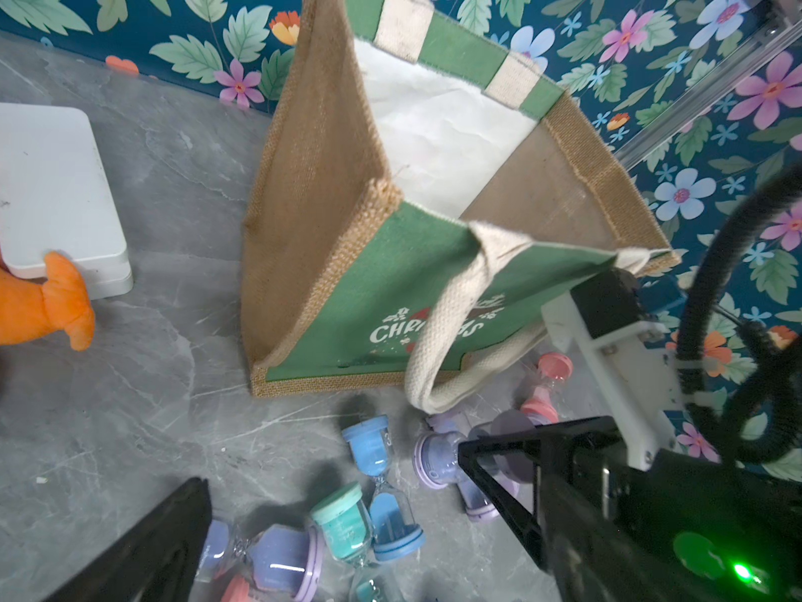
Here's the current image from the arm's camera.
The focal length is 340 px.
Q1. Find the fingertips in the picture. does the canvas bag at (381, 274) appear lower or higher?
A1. In the picture, the canvas bag at (381, 274) appears higher than the fingertips.

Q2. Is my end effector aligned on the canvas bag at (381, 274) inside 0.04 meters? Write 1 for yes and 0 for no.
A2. 1

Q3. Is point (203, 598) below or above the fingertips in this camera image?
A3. In the camera image, point (203, 598) is below the fingertips.

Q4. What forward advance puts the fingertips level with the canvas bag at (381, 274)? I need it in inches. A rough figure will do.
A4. 3 inches in the pointing direction.

